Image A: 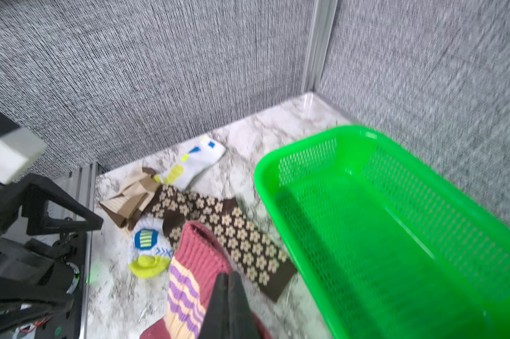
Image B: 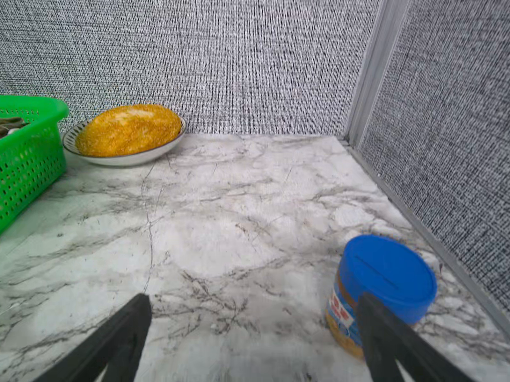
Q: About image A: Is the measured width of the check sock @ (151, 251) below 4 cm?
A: No
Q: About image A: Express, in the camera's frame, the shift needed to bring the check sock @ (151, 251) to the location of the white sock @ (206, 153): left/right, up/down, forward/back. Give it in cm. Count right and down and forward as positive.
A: 9.4, -19.7, 15.3
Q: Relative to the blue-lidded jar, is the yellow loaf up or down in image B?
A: up
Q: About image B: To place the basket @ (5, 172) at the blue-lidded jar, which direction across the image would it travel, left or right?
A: right
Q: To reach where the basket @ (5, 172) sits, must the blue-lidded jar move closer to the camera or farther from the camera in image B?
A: farther
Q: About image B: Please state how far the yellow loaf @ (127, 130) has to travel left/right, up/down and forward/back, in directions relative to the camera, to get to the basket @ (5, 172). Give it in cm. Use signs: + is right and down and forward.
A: -8.0, 6.9, -10.4
